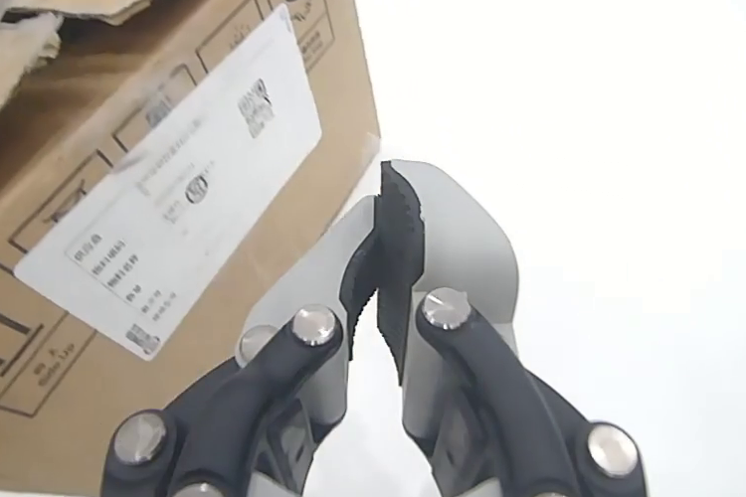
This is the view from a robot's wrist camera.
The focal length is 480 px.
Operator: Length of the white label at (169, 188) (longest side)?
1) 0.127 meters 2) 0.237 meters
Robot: 1
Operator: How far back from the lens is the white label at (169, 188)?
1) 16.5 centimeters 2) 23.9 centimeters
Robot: 1
